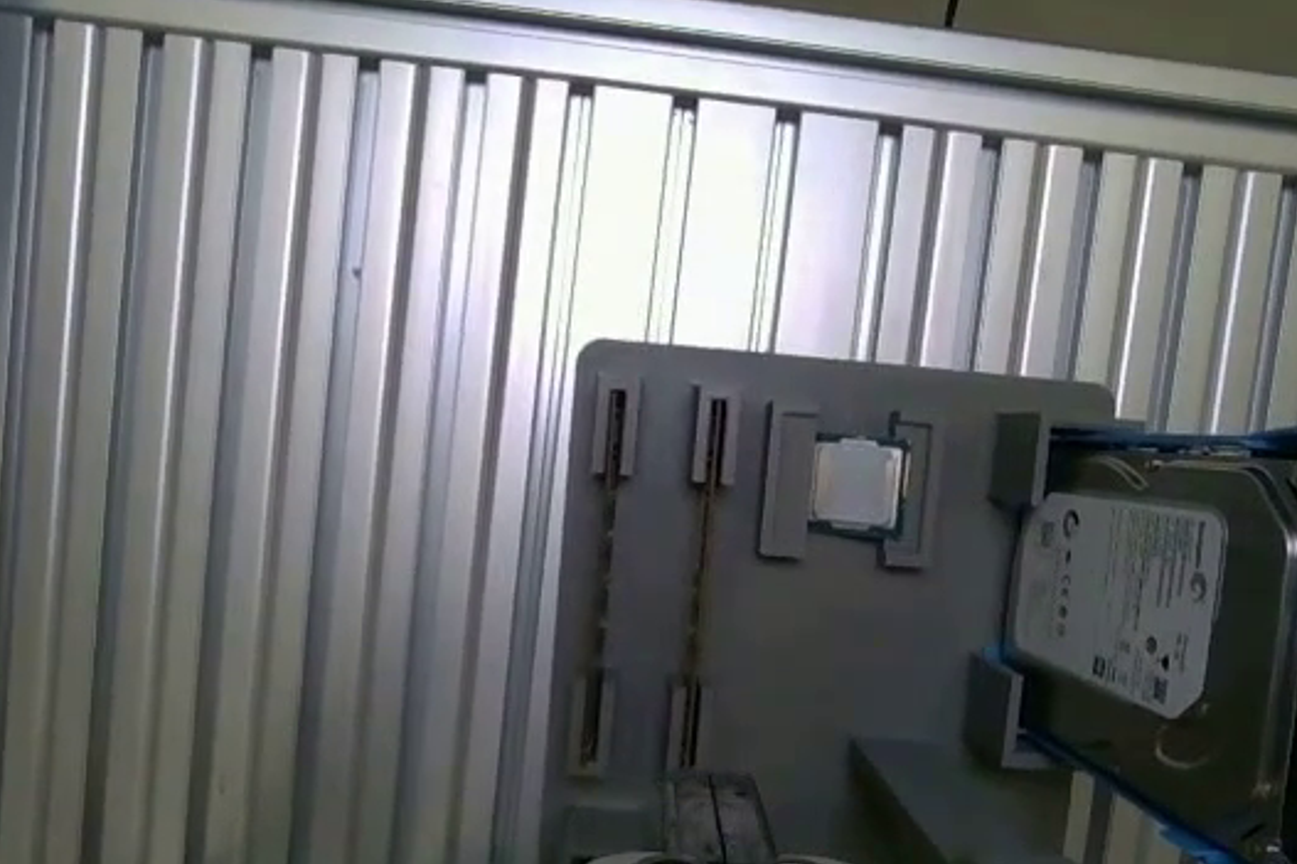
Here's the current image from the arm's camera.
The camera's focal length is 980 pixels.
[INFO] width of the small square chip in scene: 31 millimeters
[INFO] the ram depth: 363 millimeters
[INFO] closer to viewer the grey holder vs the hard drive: the hard drive
